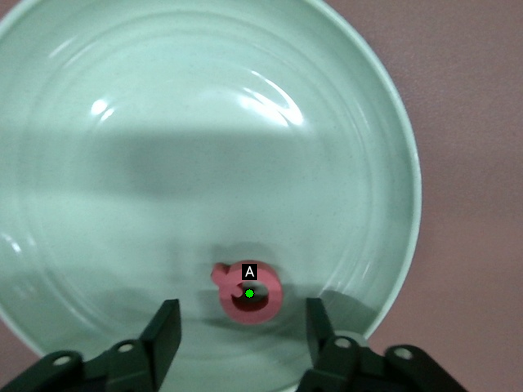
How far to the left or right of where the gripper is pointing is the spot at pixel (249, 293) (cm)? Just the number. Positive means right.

0.4

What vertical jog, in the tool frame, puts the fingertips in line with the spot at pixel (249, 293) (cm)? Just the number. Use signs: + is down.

-1.1

